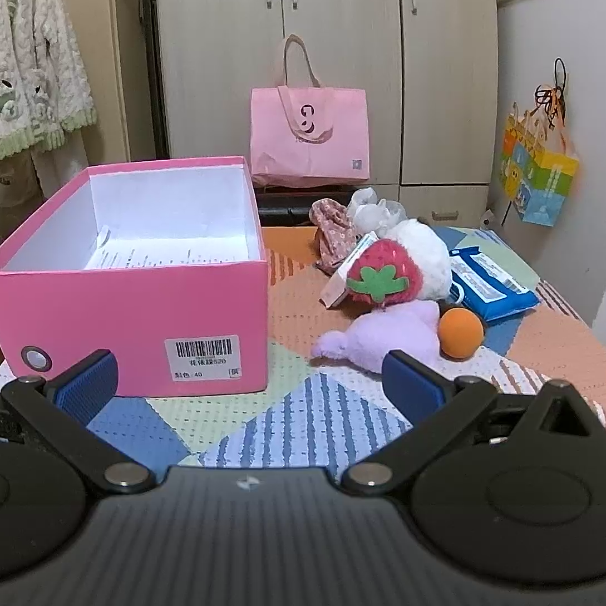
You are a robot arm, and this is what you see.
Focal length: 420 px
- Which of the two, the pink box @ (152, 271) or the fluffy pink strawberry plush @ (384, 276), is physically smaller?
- The fluffy pink strawberry plush.
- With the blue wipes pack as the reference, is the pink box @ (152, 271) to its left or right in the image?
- Left.
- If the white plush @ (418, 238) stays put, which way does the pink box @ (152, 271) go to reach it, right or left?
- Right.
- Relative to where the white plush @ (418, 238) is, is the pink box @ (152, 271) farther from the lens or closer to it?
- Closer.
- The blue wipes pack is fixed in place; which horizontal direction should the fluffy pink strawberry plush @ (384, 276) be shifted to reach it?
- Right.
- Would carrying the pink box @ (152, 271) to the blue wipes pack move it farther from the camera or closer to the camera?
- Farther.
